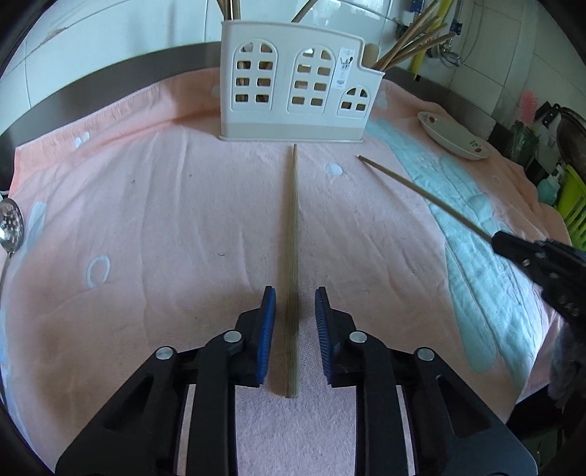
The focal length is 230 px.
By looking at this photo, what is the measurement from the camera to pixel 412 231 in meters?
0.187

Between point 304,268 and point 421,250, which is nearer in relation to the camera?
point 304,268

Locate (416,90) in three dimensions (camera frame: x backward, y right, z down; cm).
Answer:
(-40.1, 29.4, -35.4)

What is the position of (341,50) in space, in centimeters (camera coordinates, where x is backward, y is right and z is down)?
(-17.2, 4.8, -19.5)

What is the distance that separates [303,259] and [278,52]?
0.648 feet

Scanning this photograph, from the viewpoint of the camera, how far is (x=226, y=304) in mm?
124

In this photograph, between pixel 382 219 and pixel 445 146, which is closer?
pixel 382 219

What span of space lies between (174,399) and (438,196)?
0.300 meters

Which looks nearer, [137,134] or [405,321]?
[405,321]

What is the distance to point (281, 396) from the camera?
96 mm

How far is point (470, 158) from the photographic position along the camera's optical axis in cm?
33.1

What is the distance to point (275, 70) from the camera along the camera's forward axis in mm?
182

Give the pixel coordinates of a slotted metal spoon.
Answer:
(11, 227)

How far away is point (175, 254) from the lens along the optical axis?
0.452ft

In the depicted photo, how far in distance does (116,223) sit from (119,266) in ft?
0.144

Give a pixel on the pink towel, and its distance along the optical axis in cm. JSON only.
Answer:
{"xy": [146, 219], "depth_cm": 15.1}

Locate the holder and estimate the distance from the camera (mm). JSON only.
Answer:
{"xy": [296, 98], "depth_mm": 214}

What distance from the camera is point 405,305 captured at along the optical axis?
0.139 meters

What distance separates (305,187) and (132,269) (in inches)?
6.22

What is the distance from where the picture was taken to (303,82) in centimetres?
19.9
